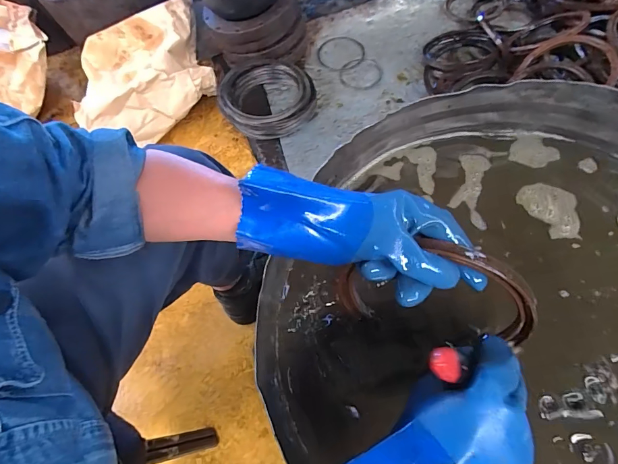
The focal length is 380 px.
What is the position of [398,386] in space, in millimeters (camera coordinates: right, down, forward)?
(99, 172, 419)

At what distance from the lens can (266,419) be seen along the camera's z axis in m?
0.695

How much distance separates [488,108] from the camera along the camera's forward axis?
0.510 meters

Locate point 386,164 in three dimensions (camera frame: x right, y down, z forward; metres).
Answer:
(0.112, -0.098, 0.545)

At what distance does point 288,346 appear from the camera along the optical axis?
45.5cm

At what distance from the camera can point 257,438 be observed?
0.685m

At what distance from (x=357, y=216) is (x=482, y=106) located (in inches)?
12.22

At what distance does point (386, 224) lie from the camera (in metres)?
0.317

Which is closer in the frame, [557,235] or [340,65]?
[557,235]

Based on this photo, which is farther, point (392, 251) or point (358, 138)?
point (358, 138)

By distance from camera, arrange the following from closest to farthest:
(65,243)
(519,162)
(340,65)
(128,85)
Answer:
(65,243)
(519,162)
(128,85)
(340,65)

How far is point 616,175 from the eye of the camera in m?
0.499

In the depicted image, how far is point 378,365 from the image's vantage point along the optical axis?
436 mm

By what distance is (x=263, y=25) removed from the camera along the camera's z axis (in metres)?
0.897

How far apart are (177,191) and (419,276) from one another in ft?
0.733

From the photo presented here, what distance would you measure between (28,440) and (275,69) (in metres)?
0.913

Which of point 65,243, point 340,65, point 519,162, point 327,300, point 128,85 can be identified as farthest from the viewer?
point 340,65

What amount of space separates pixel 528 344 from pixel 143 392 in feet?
2.262

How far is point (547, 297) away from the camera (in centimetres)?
44.5

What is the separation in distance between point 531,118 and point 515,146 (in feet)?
0.134

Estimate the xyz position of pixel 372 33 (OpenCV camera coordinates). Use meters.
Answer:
(0.178, -0.560, 1.060)

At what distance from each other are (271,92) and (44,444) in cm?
91.9

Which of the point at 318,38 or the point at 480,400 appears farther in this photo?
the point at 318,38
